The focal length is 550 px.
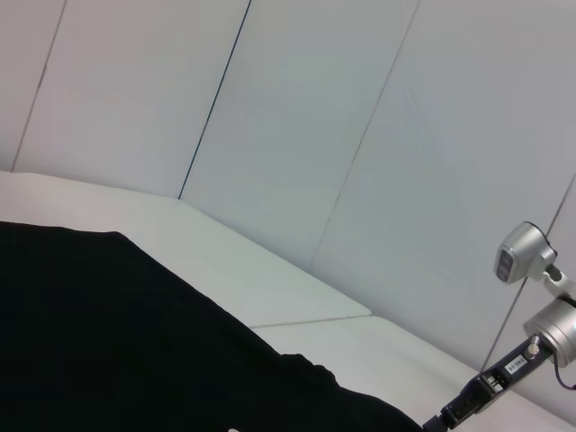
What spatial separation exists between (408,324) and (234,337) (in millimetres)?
465

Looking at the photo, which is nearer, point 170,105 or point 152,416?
point 152,416

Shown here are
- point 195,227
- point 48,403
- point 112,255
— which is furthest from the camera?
point 195,227

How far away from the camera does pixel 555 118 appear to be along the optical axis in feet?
2.952

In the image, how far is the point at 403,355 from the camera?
843 mm

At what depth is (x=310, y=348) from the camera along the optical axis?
2.341 ft

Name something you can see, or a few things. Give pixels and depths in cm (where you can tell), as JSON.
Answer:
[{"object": "black shirt", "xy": [108, 342], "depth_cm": 51.6}, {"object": "silver arm fitting", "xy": [541, 316]}]

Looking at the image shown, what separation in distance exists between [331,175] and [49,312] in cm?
67.9

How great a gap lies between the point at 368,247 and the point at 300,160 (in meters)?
0.232

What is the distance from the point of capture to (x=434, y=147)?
99.8 cm

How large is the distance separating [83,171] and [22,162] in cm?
11.9

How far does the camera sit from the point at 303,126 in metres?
1.133

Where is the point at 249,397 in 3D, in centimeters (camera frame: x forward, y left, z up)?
(51.8, 3.0, -16.8)

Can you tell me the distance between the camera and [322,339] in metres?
0.762

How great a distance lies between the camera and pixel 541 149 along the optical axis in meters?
0.908

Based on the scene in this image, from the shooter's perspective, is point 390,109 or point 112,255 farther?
point 390,109

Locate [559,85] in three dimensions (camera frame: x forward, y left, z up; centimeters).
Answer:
(90.1, -45.1, 21.9)

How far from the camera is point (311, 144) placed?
1123mm
